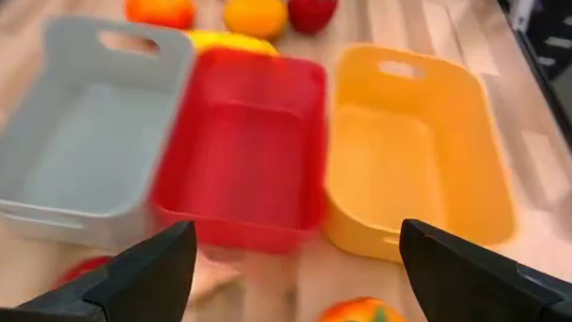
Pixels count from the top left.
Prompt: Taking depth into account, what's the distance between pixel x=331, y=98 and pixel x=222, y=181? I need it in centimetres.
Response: Around 12.8 centimetres.

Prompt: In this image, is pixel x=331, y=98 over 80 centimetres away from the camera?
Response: Nope.

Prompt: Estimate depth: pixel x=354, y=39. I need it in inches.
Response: Around 19.4 inches.

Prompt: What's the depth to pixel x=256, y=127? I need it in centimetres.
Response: Around 37.2 centimetres.

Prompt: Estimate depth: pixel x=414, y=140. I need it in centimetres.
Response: Around 39.4 centimetres.

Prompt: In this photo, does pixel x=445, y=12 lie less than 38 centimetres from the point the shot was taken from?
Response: Nope.

